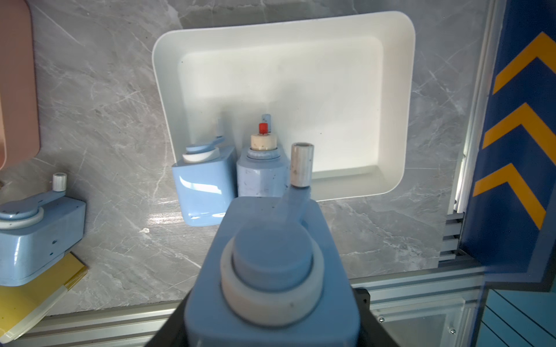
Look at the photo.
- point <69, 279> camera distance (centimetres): 26.4
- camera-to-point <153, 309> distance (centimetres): 31.9
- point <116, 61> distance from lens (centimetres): 22.6
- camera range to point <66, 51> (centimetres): 22.1
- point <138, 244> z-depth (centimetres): 28.7
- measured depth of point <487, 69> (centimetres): 29.7
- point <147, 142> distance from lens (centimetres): 25.1
